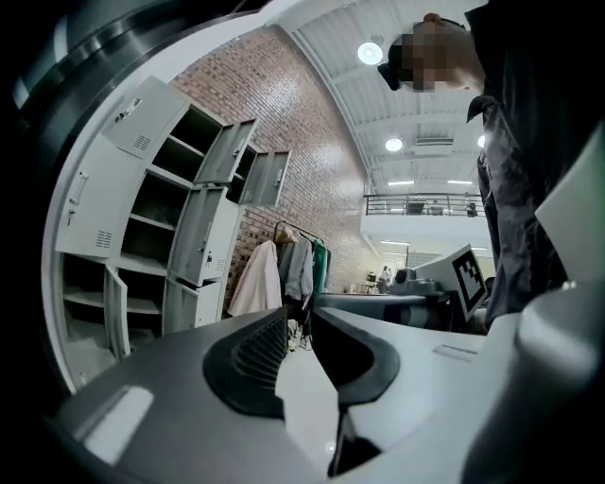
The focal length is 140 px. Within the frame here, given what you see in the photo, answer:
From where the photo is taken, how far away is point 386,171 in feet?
17.252

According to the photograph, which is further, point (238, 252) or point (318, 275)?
point (318, 275)

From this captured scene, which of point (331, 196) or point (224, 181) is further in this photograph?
point (331, 196)

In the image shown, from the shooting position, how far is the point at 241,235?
1332mm

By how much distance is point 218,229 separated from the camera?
70.0cm

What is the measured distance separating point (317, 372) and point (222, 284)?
4.469 ft

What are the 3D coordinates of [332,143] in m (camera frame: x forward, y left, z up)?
(2.987, -0.702, 2.309)

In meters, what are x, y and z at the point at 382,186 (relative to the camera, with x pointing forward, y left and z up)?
(5.611, -3.506, 2.354)

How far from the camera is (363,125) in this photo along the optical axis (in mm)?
3918

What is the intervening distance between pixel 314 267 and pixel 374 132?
5322 millimetres

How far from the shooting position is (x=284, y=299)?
1514 mm

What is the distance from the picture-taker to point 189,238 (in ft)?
1.746

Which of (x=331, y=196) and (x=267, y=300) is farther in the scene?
(x=331, y=196)

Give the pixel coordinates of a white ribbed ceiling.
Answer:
(424, 104)

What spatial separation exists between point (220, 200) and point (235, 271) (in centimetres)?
94.5

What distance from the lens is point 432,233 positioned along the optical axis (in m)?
3.713

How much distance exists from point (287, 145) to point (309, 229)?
1.336 metres

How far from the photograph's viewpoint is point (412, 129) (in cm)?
340.2
